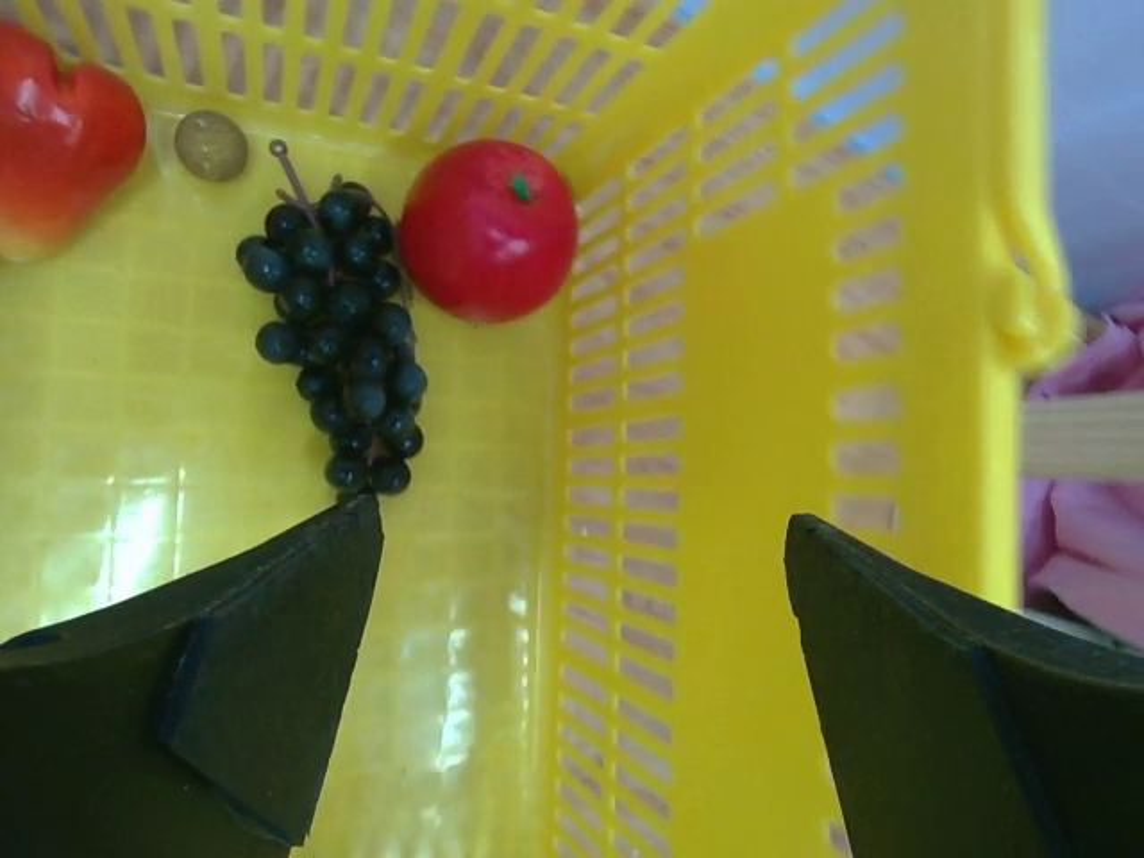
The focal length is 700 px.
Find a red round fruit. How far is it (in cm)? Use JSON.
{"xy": [487, 236], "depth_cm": 29.0}
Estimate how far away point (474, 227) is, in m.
0.290
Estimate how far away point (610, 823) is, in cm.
30.4
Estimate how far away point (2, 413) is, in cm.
27.1
